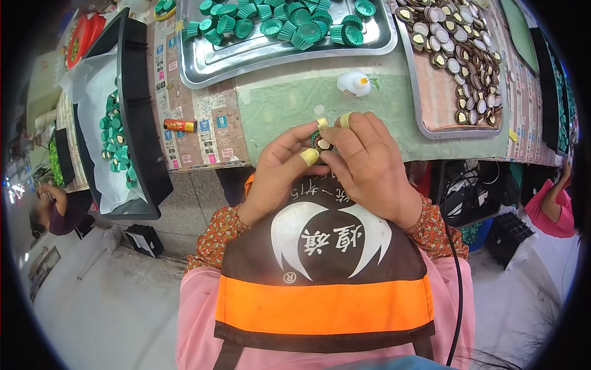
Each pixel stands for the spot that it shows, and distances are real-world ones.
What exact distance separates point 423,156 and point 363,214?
0.560 ft

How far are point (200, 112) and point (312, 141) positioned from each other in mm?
214

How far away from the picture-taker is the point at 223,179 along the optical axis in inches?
19.62

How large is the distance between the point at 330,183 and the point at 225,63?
263mm

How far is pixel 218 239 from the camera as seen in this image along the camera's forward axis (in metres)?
0.29

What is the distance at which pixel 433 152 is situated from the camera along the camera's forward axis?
0.899 ft

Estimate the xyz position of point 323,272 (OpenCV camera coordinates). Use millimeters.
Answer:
(31, 101, 203)

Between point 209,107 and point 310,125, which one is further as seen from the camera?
point 209,107

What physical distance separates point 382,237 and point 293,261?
0.11m

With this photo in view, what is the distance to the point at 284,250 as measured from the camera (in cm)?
22.7

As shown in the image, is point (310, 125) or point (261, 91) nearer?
point (310, 125)

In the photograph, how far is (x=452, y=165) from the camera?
1.570 ft

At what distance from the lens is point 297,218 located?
0.801 ft

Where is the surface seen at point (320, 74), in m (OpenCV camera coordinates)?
(0.034, -0.167, 0.248)

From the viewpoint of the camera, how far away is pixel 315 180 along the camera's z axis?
0.30 metres

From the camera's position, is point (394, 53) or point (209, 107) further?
point (209, 107)

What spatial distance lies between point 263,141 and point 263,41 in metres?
0.17

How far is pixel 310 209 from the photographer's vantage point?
0.26 meters

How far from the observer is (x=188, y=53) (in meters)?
0.23

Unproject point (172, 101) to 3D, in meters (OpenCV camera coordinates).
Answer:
(-0.244, -0.164, 0.285)

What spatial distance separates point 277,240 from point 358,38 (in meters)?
0.30
